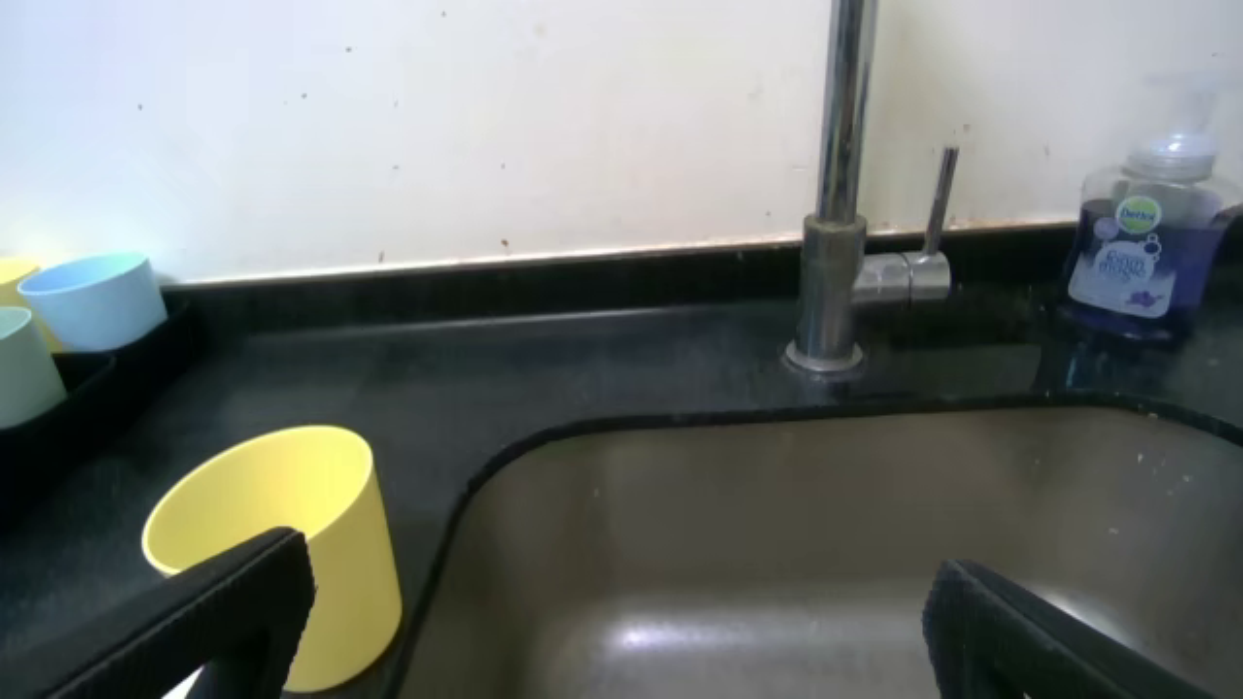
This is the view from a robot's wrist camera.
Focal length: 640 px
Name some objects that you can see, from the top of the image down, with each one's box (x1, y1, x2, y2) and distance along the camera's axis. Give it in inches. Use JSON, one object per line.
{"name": "silver faucet", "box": [787, 0, 957, 373], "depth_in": 15.1}
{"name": "purple soap bottle", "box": [1058, 76, 1243, 342], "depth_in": 15.8}
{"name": "light blue cup", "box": [17, 252, 167, 351], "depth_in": 17.1}
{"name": "black tray", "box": [0, 301, 204, 528], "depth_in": 16.3}
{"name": "metal sink", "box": [404, 408, 1243, 699], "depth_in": 17.3}
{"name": "yellow cup", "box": [142, 425, 402, 691], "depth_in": 10.4}

